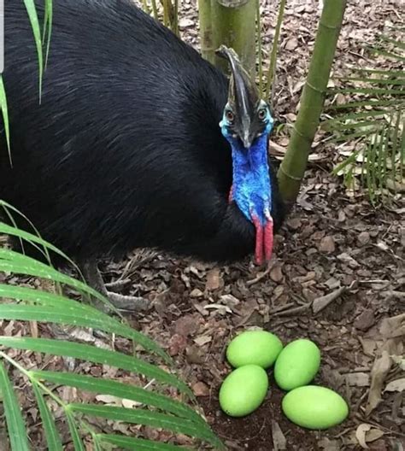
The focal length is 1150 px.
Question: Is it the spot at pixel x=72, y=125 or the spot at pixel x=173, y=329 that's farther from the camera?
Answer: spot at pixel x=173, y=329

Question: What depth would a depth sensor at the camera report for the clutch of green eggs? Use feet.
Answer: 7.9

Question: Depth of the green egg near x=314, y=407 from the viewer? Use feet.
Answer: 7.7

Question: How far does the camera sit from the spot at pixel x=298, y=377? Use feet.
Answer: 7.9

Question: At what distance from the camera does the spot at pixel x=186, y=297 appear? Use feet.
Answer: 9.1

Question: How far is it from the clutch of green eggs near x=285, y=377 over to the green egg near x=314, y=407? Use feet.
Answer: 0.3

